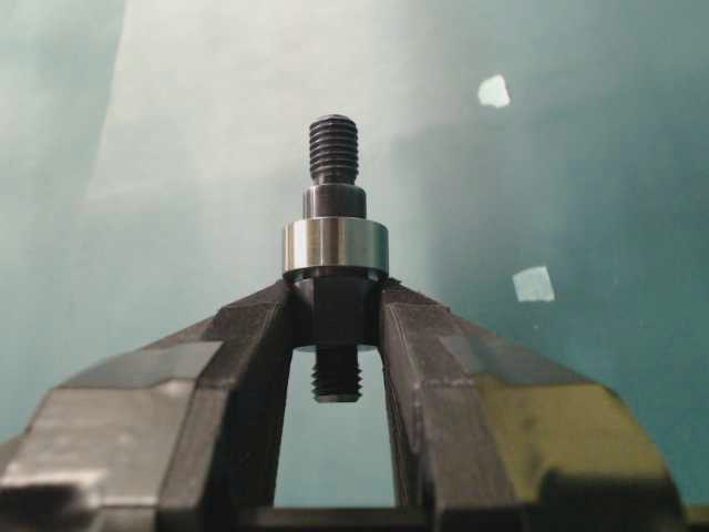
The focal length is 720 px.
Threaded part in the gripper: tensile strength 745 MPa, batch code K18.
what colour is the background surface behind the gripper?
It's a pale blue-green, darker towards the right.
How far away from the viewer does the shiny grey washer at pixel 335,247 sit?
15.4 centimetres.
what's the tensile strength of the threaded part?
745 MPa
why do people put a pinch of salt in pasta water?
It seasons the pasta as it cooks.
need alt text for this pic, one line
Two dark gripper fingers holding a threaded metal part with a shiny ring over a plain surface.
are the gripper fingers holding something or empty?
Holding a threaded part
